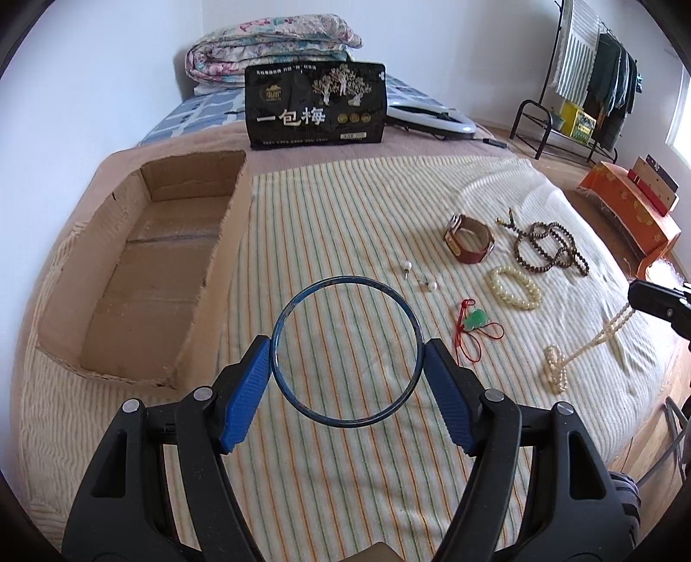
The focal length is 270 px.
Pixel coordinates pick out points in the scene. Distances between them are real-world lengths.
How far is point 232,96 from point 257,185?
735 millimetres

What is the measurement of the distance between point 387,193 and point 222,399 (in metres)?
0.306

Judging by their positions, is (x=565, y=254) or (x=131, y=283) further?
(x=565, y=254)

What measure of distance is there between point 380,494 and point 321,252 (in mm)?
211

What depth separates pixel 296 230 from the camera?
27.2cm

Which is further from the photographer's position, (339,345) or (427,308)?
(427,308)

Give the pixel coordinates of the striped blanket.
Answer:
(328, 216)

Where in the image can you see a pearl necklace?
(604,337)

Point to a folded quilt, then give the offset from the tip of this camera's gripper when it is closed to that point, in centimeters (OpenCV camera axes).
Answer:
(271,52), offset (-30.4, -93.5, 64.8)

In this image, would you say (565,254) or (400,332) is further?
(565,254)

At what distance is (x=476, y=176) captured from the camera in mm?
377

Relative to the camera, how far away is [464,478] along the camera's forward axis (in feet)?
0.432

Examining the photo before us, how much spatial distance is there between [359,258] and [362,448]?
166mm

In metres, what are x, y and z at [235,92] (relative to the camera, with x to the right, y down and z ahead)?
(-0.420, -0.681, 0.777)

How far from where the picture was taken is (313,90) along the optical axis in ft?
1.167

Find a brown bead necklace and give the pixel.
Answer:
(550, 248)

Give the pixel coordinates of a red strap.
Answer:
(468, 244)

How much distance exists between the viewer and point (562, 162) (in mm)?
1512

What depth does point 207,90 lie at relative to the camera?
0.808m

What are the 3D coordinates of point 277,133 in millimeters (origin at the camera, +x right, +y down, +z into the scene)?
(-113, -226, 384)

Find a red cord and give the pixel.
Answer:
(466, 303)

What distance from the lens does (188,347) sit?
0.124m

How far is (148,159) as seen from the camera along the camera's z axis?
1.289ft
